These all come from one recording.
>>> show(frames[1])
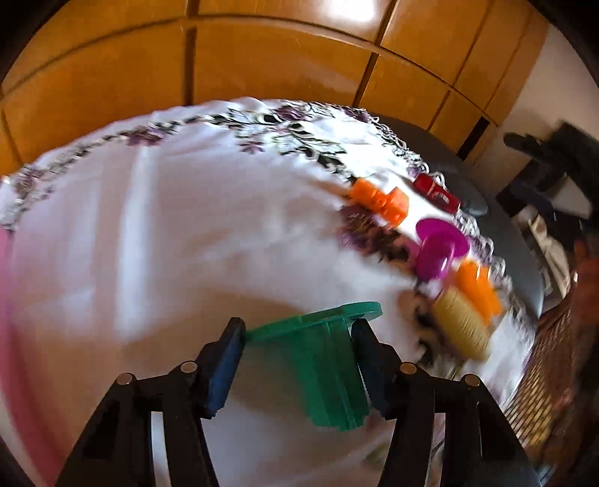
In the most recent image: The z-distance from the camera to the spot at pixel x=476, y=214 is 11.8 inches.
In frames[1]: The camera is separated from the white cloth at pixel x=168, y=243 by 5.7 inches.
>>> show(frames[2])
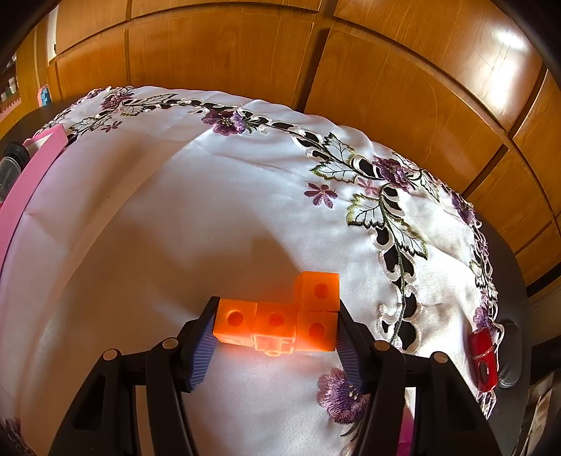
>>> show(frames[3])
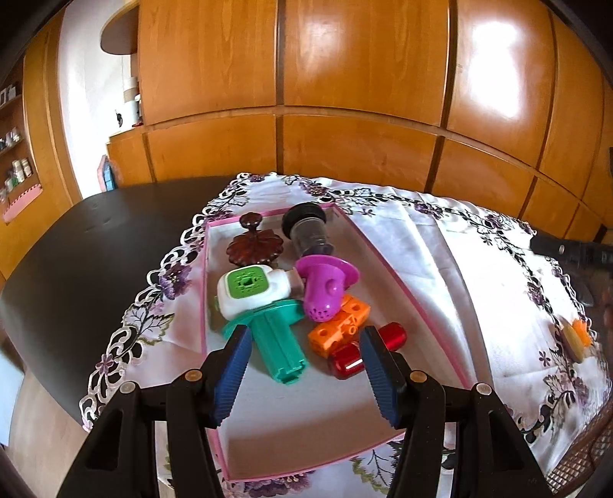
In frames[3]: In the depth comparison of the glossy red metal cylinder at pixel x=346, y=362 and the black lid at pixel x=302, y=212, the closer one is the glossy red metal cylinder.
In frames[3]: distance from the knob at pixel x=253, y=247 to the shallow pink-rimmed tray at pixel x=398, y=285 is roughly 6.1 inches
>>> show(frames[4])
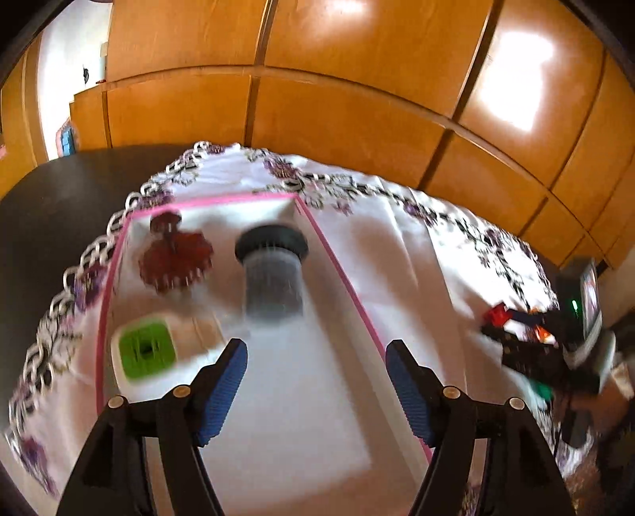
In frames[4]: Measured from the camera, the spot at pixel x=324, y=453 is 4.9 inches away.
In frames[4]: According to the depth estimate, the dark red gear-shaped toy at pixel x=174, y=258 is 6.3 inches from the camera.
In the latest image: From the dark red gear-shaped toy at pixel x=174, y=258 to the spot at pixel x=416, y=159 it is 18.3 inches.
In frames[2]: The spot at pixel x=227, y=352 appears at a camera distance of 4.0 inches.
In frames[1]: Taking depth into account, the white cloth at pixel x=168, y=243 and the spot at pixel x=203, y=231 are 1.1 inches apart.
